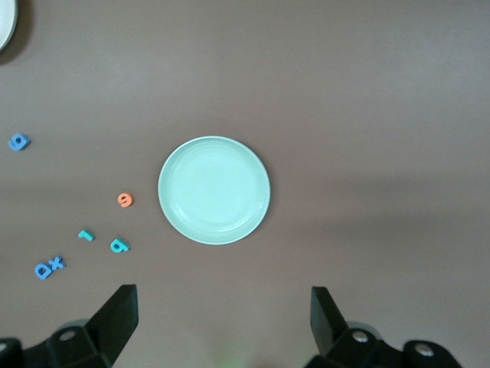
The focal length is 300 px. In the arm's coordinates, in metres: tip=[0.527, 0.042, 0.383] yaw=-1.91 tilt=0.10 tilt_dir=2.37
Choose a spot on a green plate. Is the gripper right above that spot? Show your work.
Green plate: at (214, 191)
Going straight down, the gripper lands at: (247, 174)
Error right in the image ≈ -0.061 m
Error up in the image ≈ -0.031 m
Image right, in the arm's axes = (cos(yaw), sin(yaw)) = (cos(-1.91), sin(-1.91)) = (-0.333, -0.943)
Image up, in the arm's axes = (-sin(yaw), cos(yaw)) = (0.943, -0.333)
Move = error right × image right + error up × image up = -0.061 × (-0.333, -0.943) + (-0.031) × (0.943, -0.333) = (-0.009, 0.068) m
Goal = tip + move = (0.527, 0.042) + (-0.009, 0.068) = (0.518, 0.110) m
Distance to move = √((-0.009)² + 0.068²) = 0.069 m
Lined up (within 0.02 m)? 0.069 ≥ 0.02, so no
